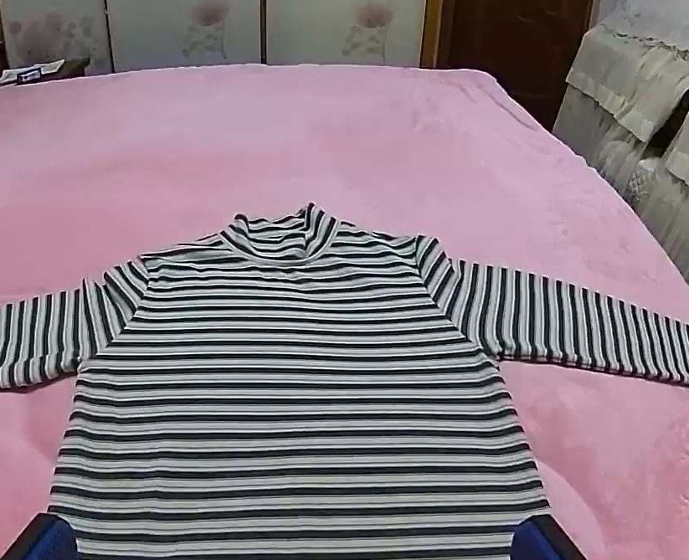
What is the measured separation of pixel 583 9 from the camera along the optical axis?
8.468ft

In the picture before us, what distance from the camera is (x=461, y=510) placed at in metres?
0.38

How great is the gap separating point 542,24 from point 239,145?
8.329 feet

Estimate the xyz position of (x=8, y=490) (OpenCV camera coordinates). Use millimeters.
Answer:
(-296, 176, 354)

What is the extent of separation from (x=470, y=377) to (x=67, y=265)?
1.735ft

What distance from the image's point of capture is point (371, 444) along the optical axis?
42.9 centimetres

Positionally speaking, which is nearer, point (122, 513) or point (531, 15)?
point (122, 513)

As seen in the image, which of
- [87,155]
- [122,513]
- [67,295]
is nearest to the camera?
[122,513]

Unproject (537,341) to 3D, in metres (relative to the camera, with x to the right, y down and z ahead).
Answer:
(0.221, 0.063, 0.556)

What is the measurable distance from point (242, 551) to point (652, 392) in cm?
47.7

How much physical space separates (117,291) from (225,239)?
15.9 cm

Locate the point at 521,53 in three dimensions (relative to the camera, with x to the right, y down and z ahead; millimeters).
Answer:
(1074, -1392, 2777)

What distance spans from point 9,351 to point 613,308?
751 millimetres

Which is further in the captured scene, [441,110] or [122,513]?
[441,110]

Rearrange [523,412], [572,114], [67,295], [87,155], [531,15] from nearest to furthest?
[523,412] → [67,295] → [87,155] → [572,114] → [531,15]

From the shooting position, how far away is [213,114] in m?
1.15

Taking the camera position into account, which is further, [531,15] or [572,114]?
[531,15]

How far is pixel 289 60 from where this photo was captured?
2197 millimetres

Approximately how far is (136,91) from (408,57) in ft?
4.39

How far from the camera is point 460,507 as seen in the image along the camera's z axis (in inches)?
15.18

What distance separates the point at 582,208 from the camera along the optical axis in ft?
2.73

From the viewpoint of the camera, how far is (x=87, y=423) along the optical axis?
0.42 meters

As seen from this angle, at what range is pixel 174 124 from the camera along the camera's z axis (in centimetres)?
108.8
